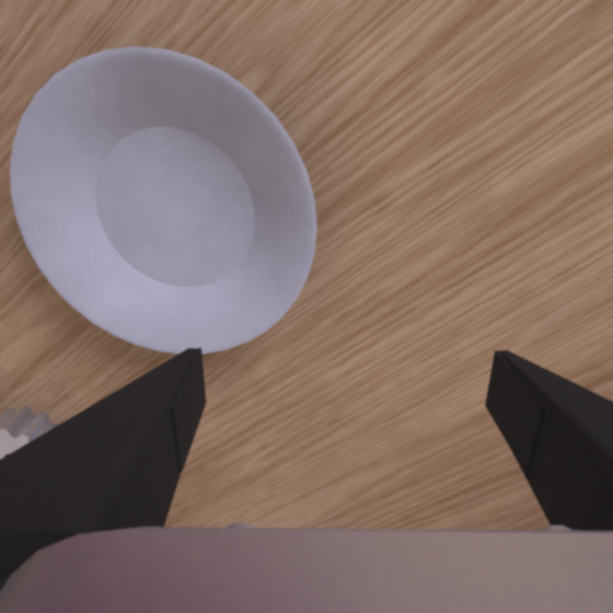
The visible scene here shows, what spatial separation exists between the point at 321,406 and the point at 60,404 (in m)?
0.174

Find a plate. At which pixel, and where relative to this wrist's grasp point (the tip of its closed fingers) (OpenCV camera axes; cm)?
[163, 199], offset (-8.2, -7.2, 11.9)

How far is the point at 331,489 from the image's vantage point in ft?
1.075

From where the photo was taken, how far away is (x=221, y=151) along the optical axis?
8.89 inches

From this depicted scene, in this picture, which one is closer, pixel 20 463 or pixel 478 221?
pixel 20 463

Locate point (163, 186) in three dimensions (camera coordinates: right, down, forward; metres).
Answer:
(-0.071, -0.060, 0.237)

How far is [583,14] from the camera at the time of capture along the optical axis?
0.624 ft

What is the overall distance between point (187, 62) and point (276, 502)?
281 mm

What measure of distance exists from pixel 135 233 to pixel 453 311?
0.174 meters

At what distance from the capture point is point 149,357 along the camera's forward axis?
0.956ft

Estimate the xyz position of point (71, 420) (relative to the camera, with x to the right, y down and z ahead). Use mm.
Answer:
(-41, 20, 83)

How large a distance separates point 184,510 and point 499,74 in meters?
0.339

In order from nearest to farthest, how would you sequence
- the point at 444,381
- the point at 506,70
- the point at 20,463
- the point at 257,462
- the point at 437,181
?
1. the point at 20,463
2. the point at 506,70
3. the point at 437,181
4. the point at 444,381
5. the point at 257,462

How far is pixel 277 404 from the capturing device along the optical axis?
29.8cm

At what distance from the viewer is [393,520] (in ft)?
1.100

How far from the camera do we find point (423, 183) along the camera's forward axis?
227mm

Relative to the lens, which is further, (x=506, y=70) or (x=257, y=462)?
(x=257, y=462)

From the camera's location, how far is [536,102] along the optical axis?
0.206m
